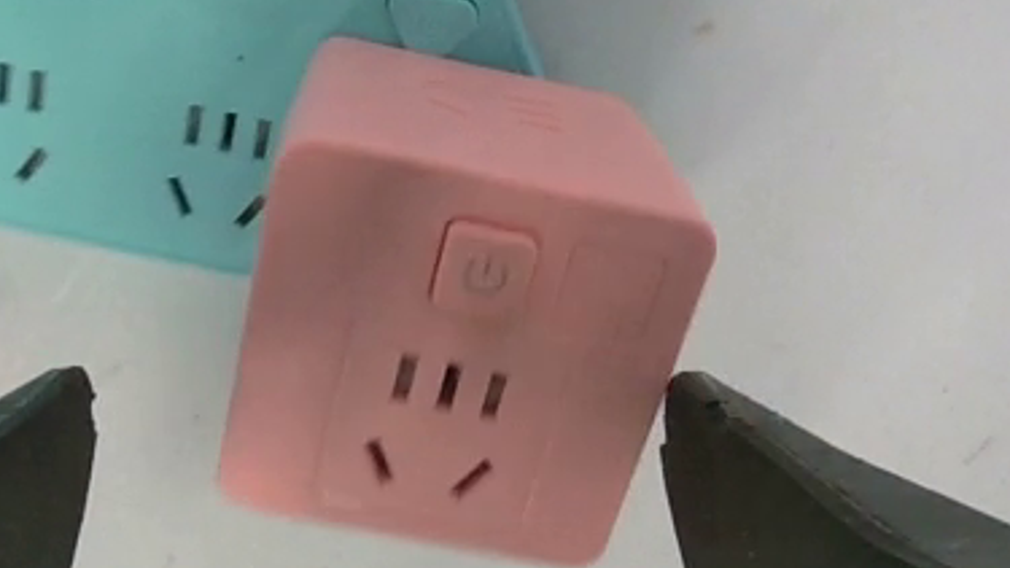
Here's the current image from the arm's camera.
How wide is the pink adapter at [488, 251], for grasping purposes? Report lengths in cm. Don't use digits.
six centimetres

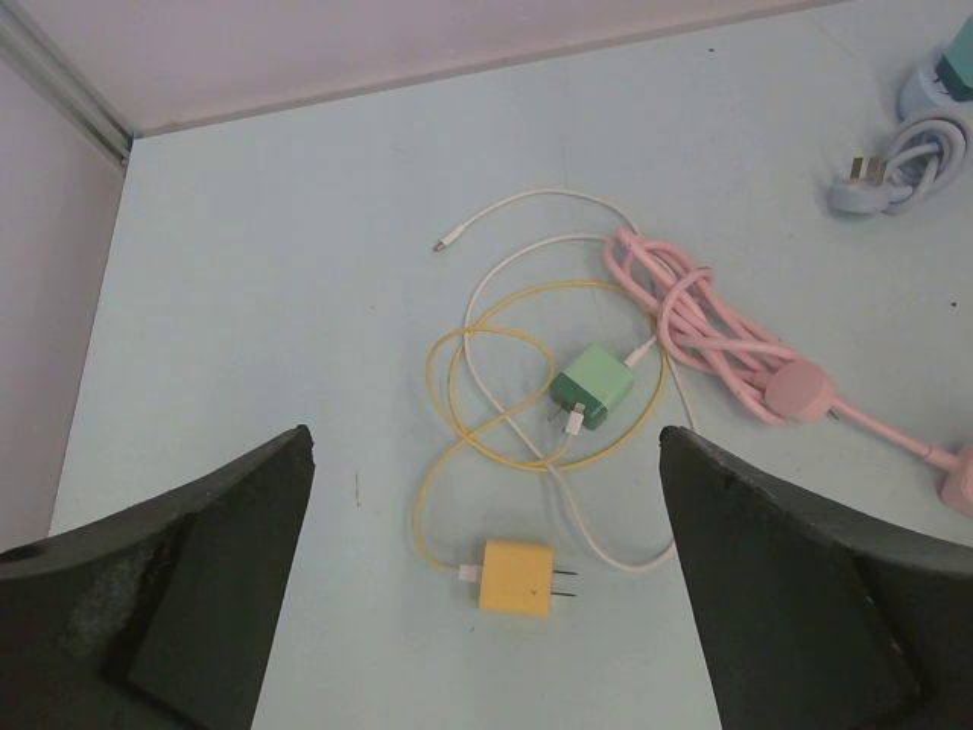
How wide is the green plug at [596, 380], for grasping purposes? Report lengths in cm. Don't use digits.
four centimetres

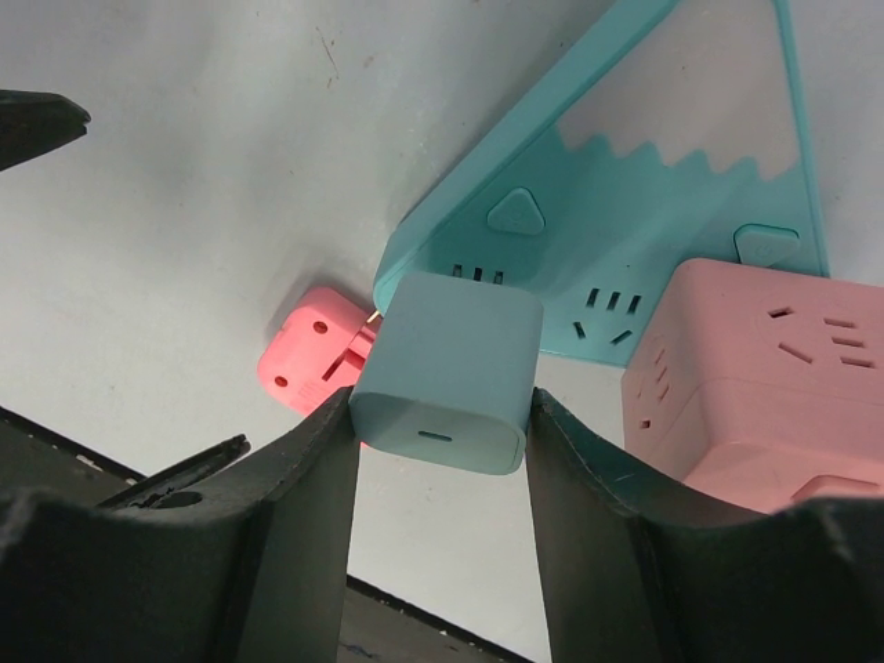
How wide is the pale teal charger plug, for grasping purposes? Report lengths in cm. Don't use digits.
four centimetres

